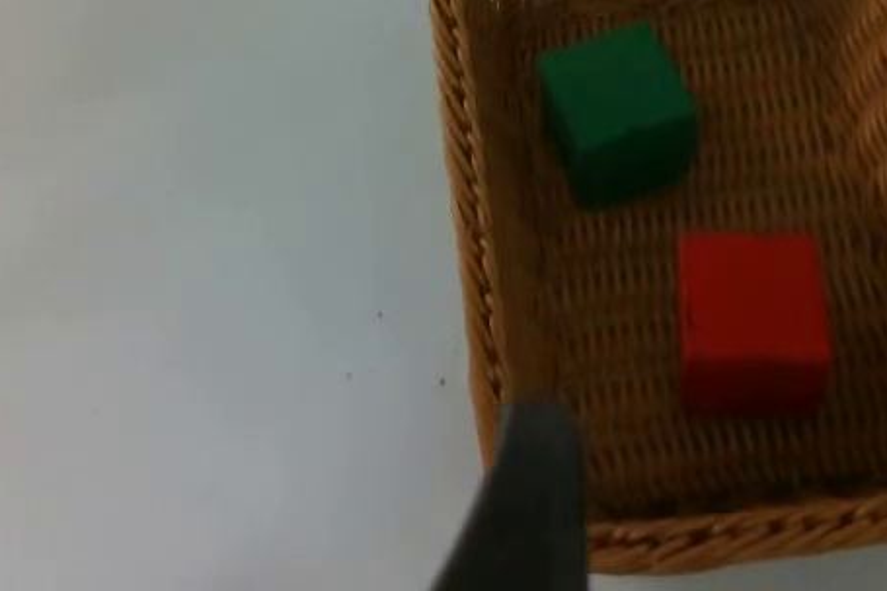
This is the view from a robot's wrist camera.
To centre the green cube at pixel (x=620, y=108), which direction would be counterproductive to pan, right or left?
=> Left.
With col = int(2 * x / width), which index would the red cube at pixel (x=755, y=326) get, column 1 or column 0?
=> Column 1.
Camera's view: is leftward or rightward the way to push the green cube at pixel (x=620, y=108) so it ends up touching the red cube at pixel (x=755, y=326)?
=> Rightward.
